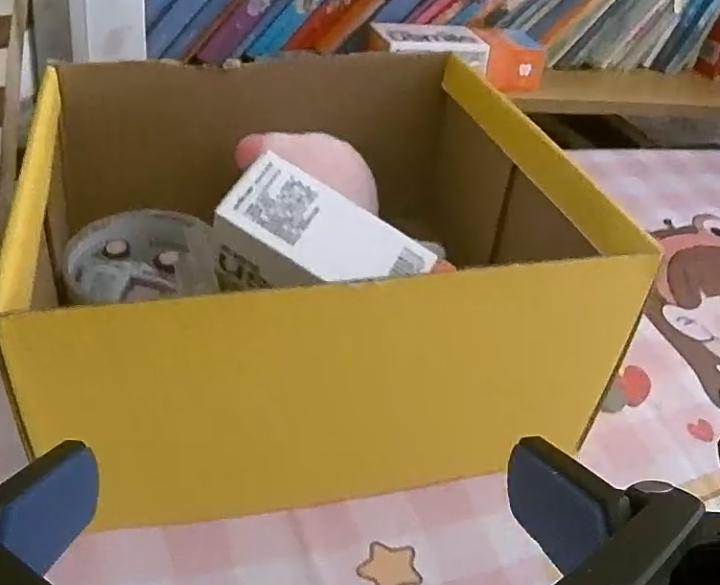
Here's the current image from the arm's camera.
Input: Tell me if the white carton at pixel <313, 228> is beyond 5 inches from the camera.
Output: yes
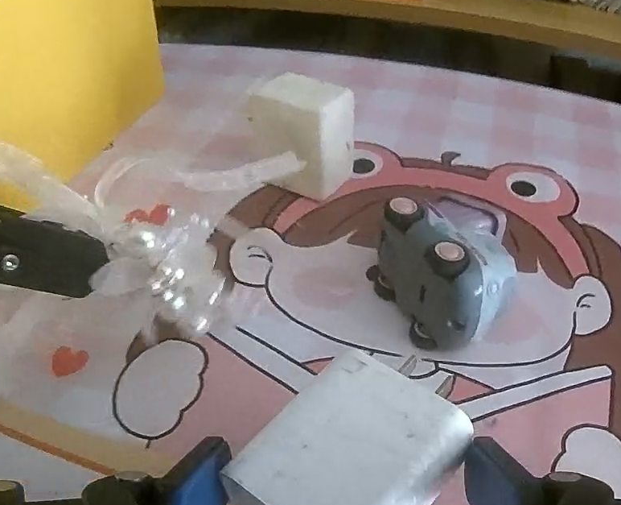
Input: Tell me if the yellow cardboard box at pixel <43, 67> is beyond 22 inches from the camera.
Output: no
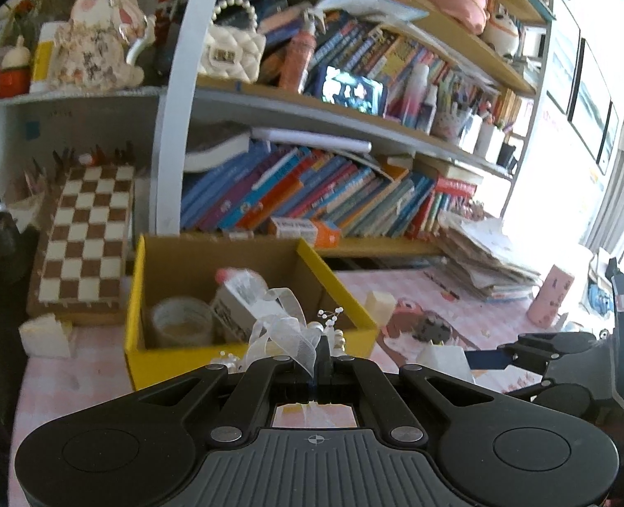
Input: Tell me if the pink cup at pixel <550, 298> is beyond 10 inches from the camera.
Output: yes
